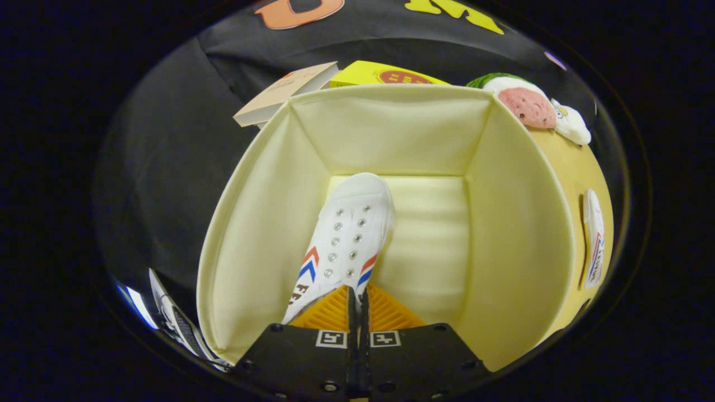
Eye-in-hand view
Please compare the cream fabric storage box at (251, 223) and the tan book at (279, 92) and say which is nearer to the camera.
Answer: That's the cream fabric storage box.
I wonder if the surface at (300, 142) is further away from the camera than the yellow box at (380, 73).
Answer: no
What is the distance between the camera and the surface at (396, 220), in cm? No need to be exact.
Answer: Approximately 21 centimeters.
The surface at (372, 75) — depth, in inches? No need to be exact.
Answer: The depth is 10 inches.
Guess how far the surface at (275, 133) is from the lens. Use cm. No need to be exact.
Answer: Roughly 13 centimeters from the viewpoint.
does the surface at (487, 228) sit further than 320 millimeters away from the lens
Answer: no
